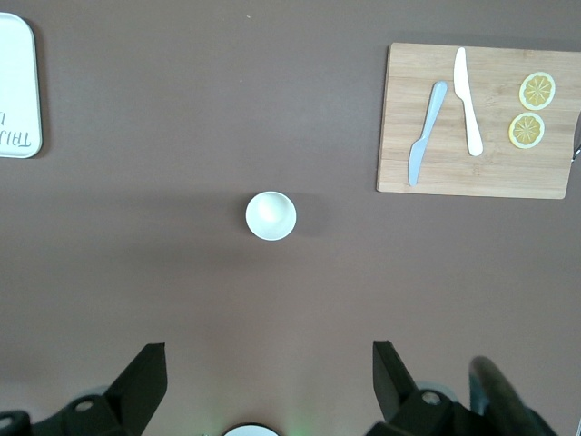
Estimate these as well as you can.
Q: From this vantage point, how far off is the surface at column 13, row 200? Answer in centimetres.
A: About 60.3 centimetres.
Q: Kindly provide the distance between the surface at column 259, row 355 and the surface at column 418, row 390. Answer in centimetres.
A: About 60.4 centimetres.
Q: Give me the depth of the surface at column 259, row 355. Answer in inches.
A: About 26.4 inches.
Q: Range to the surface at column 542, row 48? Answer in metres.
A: About 0.567 metres.
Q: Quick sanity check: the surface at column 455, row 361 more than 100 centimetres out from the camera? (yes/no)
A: No.
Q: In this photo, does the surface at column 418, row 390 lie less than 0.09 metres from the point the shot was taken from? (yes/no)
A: No.
